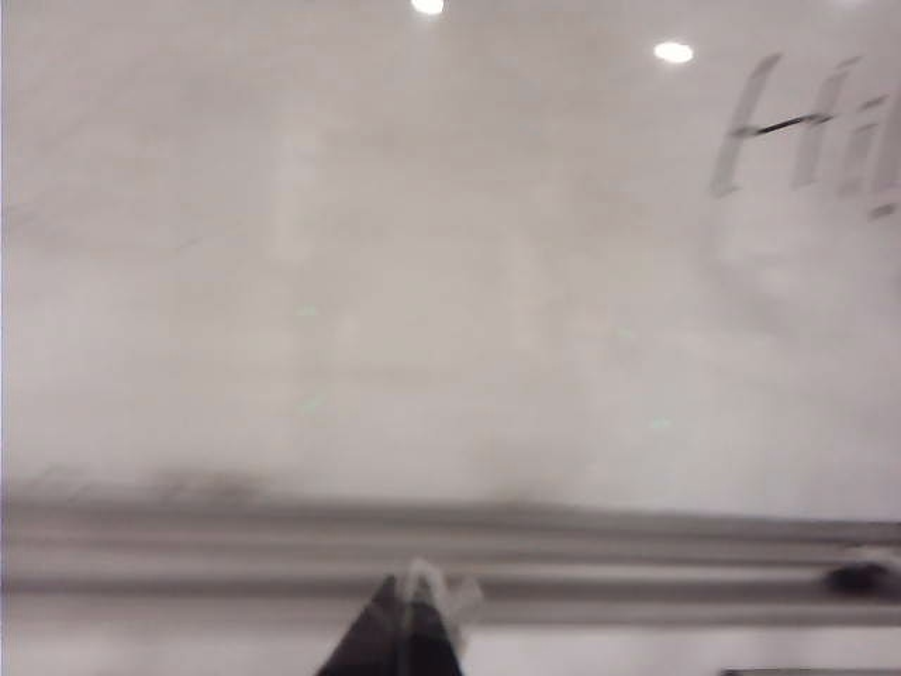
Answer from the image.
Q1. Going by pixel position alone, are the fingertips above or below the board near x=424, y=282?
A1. below

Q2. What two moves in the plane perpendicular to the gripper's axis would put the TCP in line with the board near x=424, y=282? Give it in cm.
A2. 1.8 left; 8.6 down

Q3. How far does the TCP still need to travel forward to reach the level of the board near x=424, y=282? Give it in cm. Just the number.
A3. 30.9

